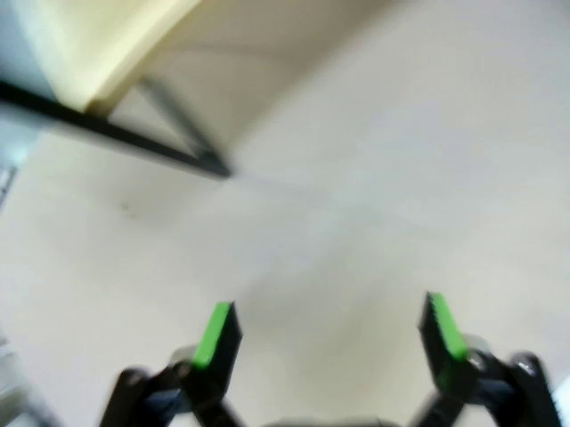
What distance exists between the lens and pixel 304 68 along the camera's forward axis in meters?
0.245

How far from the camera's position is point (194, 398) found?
8.4cm

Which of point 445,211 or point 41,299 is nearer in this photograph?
point 445,211

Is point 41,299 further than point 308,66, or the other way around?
point 41,299

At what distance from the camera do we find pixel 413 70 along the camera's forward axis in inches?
9.05

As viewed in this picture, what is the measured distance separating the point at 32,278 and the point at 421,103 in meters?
0.441

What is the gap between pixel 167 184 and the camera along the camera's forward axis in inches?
10.34

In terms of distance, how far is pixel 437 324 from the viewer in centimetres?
11.0

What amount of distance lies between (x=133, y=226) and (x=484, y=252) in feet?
0.979

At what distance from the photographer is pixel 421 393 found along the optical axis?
229mm

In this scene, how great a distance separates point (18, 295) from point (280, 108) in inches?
15.18

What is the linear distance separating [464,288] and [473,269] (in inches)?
0.64

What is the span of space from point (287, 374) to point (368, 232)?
0.437 ft

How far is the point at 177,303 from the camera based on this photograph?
261 millimetres

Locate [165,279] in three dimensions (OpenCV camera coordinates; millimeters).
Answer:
(-105, 53, 263)

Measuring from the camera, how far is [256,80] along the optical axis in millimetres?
252

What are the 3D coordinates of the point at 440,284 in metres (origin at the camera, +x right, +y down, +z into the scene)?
(0.119, 0.051, 0.227)

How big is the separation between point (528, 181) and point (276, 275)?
0.224 meters

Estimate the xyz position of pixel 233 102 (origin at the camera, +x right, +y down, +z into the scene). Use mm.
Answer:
(-44, -96, 255)

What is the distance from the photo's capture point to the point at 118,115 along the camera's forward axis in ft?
0.898

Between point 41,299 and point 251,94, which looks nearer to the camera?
point 251,94
